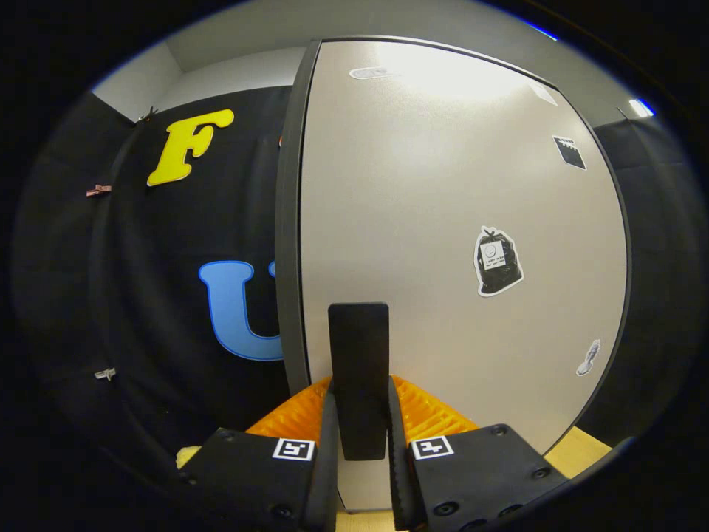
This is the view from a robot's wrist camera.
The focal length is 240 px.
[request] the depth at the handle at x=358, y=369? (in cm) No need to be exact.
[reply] 11 cm or so.
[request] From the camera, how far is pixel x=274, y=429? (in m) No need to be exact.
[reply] That's 0.08 m.
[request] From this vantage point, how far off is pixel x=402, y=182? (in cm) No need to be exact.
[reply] Maybe 14 cm.
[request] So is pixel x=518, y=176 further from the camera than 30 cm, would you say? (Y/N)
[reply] N.
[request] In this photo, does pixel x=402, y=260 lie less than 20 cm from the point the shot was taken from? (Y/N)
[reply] Y.
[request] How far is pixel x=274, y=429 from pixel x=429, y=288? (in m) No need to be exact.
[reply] roughly 0.12 m
